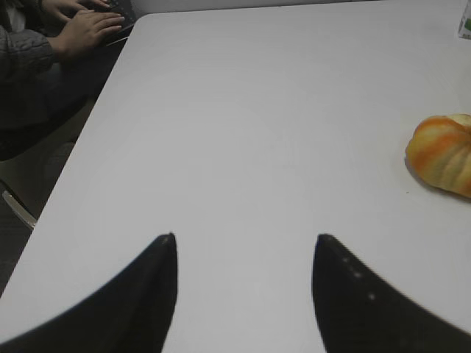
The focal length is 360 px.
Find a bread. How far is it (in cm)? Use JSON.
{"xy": [444, 154], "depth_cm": 32.9}
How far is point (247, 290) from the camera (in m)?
0.324
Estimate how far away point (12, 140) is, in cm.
83.0
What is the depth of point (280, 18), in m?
0.621
